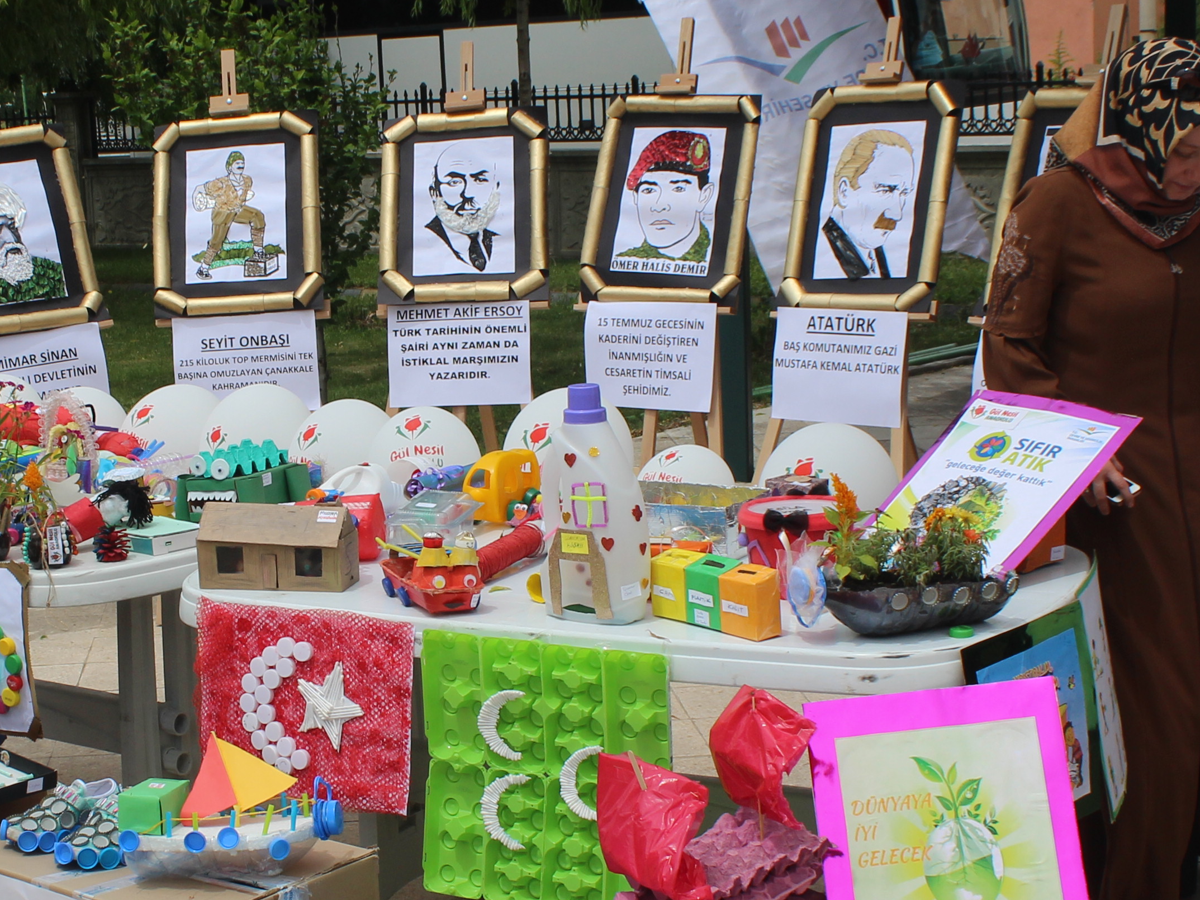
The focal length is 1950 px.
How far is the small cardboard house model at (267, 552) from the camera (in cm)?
376.4
